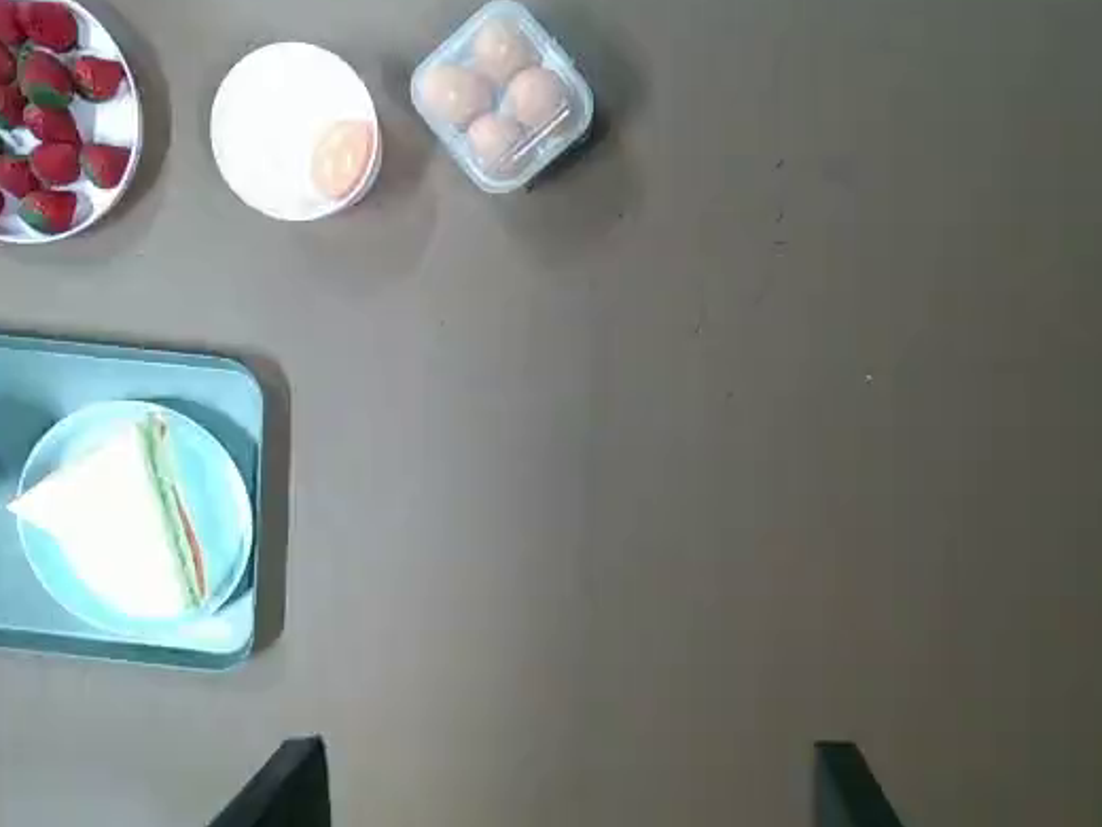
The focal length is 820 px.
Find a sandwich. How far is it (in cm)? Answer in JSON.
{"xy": [113, 507], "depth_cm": 59.1}
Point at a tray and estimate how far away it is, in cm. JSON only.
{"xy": [9, 386], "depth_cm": 63.9}
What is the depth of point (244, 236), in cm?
62.0
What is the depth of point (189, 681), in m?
0.670
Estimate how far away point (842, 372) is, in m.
0.615
